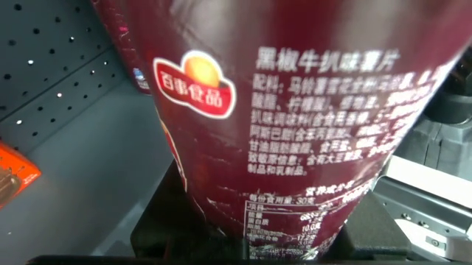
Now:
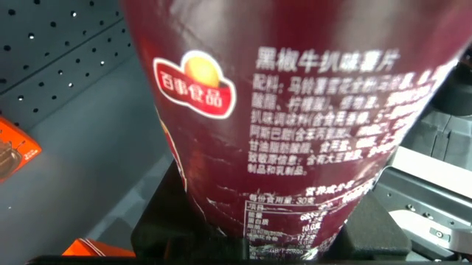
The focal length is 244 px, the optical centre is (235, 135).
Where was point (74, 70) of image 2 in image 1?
[72, 93]
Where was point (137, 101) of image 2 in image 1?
[134, 121]
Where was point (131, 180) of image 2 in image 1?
[130, 201]
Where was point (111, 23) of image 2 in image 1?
[108, 47]
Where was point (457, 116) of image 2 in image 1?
[448, 124]
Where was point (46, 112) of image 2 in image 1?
[45, 135]
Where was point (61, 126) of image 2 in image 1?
[60, 149]
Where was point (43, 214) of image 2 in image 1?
[43, 238]
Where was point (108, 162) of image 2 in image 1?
[107, 183]
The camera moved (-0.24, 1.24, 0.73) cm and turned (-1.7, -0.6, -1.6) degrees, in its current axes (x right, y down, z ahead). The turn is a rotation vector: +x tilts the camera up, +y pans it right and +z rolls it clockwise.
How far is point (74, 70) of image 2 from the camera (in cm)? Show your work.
In image 1: (72, 93)
Lens distortion: small
Corrected for the turn = (72, 93) rotated by (1.7, 0.6, 1.6) degrees = (76, 81)
Shift in y = 81 − 70 = 11 px
Pixels from centre = 81 − 135 = -54 px
Depth = (focal length × move down − pixels from centre × move ahead) ÷ shift = (244 × 1.24 − (-54) × 0.73) ÷ 11 = (302.56 − (-39.42)) ÷ 11 = 341.98 ÷ 11 = 31.1 cm
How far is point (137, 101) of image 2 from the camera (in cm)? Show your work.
In image 1: (134, 121)
Lens distortion: small
Corrected for the turn = (134, 121) rotated by (1.7, 0.6, 1.6) degrees = (137, 111)
Shift in y = 111 − 101 = 10 px
Pixels from centre = 111 − 135 = -24 px
Depth = (focal length × move down − pixels from centre × move ahead) ÷ shift = (244 × 1.24 − (-24) × 0.73) ÷ 10 = (302.56 − (-17.52)) ÷ 10 = 320.08 ÷ 10 = 32.0 cm
